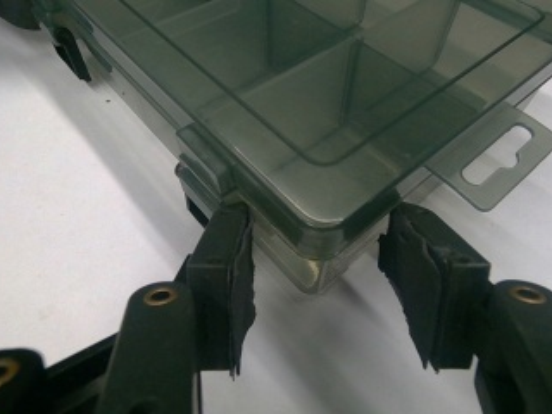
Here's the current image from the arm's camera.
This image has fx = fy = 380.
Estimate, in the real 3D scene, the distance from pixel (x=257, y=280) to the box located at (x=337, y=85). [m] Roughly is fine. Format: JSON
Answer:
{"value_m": 0.07}
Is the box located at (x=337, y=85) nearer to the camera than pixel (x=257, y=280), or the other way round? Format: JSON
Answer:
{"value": "box located at (x=337, y=85)"}
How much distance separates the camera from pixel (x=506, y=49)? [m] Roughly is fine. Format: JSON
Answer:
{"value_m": 0.11}
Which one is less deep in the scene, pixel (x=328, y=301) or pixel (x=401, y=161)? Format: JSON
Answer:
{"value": "pixel (x=401, y=161)"}
